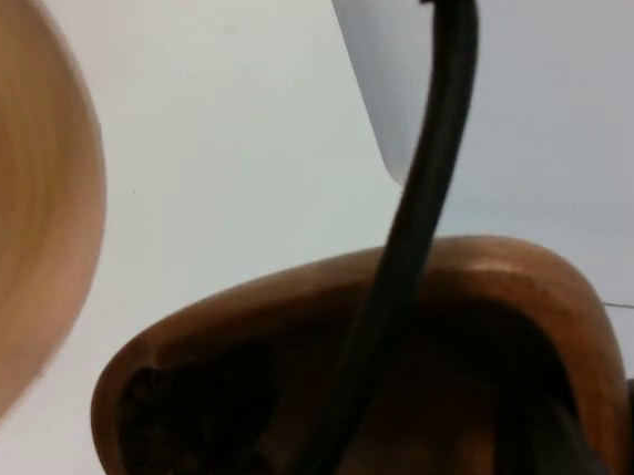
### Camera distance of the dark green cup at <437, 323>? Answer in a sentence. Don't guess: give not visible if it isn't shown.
not visible

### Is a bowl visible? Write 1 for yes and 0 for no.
1

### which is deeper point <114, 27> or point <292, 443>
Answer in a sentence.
The more distant is point <114, 27>.

